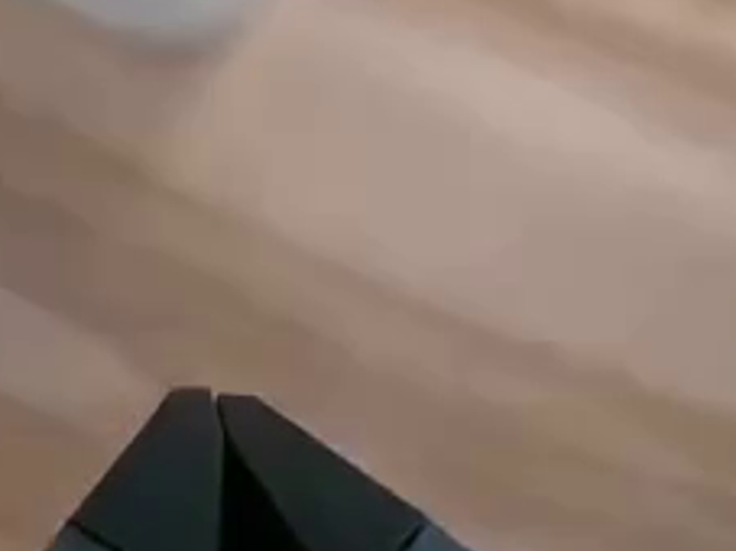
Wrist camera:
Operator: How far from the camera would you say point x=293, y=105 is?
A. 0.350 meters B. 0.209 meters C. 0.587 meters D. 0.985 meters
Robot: B
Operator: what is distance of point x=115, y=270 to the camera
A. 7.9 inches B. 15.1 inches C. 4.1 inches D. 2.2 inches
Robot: A
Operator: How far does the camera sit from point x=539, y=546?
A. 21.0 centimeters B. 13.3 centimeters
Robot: A
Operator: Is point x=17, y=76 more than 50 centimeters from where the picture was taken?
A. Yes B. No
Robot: B
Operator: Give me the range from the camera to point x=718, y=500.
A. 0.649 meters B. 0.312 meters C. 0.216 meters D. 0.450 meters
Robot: C
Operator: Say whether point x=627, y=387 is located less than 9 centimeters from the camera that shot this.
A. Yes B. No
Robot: B
